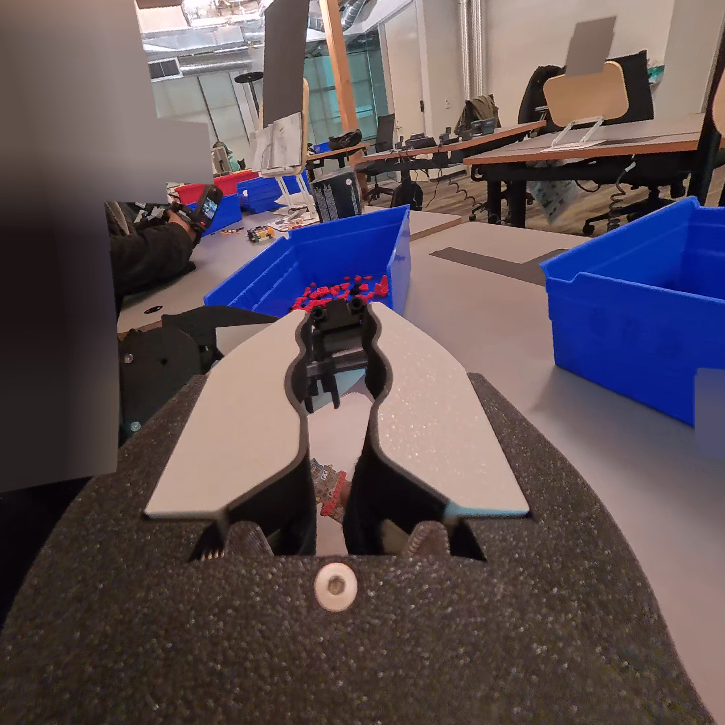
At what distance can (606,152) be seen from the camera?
4.772 feet

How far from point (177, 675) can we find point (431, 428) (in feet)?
0.187

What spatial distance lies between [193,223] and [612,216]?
5.663 ft

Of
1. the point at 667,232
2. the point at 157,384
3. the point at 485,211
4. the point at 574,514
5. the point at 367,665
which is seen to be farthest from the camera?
the point at 485,211

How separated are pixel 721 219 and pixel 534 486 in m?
0.446

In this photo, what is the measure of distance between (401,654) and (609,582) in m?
0.034

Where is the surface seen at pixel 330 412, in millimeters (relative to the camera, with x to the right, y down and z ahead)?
(-32, 47, 347)

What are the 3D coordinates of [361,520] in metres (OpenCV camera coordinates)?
(-0.002, 0.101, 0.239)

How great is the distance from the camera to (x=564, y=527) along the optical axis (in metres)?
0.065

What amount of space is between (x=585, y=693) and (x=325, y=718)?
29 mm

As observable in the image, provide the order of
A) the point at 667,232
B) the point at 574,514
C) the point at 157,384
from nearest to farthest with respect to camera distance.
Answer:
the point at 574,514
the point at 157,384
the point at 667,232

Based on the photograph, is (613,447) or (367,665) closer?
(367,665)

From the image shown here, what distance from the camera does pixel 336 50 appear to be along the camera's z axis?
14.362ft

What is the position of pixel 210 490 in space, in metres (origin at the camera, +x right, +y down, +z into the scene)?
(-0.028, 0.023, 0.066)

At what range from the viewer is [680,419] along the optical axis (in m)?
0.275

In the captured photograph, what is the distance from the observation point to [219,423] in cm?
7.9

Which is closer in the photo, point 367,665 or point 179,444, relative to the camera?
point 367,665

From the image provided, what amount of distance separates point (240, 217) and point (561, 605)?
5.314ft

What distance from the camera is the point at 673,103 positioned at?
378.9 centimetres

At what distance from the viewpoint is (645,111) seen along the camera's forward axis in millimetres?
2226

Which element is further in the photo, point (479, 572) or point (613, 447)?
point (613, 447)

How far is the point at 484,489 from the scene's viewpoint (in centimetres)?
7.0

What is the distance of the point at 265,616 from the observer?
48mm
